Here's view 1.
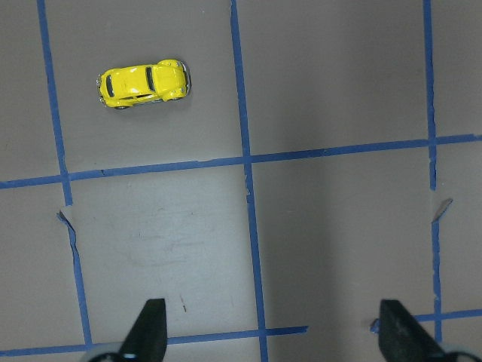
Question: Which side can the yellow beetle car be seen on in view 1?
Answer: Left

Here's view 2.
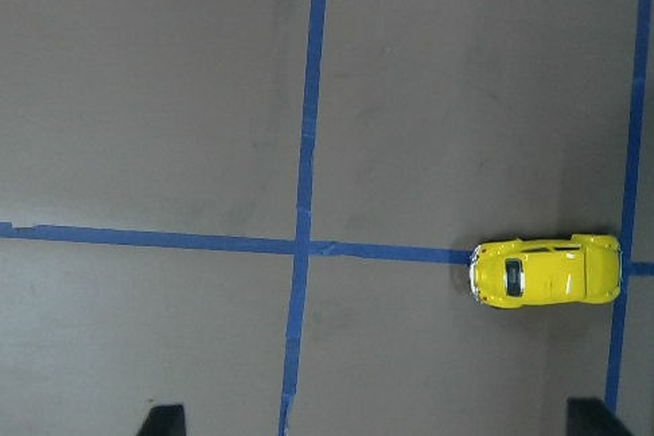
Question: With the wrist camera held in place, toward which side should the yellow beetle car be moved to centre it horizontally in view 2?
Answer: Left

